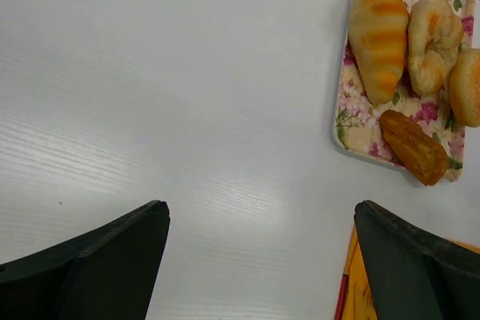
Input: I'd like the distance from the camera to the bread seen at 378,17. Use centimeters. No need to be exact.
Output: approximately 36 centimeters
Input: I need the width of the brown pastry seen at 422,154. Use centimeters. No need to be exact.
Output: approximately 4 centimeters
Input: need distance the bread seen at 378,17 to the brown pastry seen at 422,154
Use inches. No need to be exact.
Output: approximately 6 inches
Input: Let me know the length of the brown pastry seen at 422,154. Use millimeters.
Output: approximately 100 millimeters
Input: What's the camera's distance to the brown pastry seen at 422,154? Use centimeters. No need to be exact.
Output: approximately 39 centimeters
